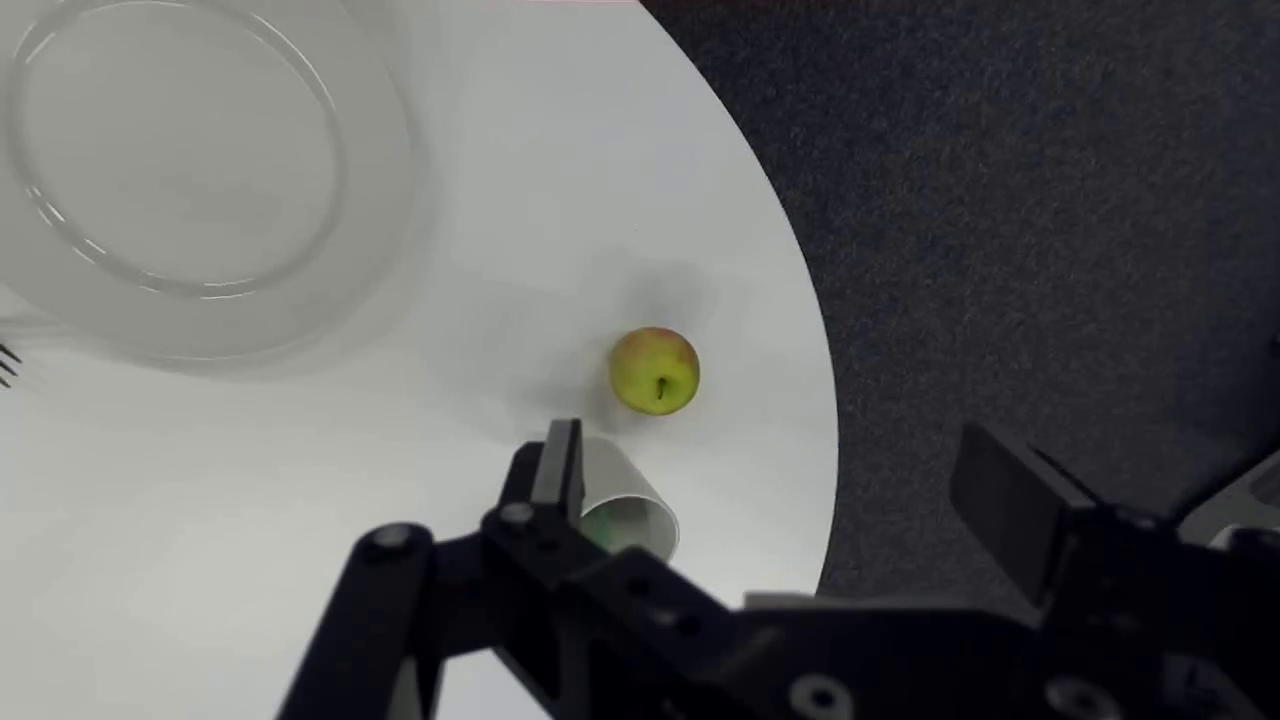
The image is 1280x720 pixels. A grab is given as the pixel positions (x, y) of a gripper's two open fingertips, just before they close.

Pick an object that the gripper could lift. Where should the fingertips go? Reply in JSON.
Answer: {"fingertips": [[603, 400], [694, 330]]}

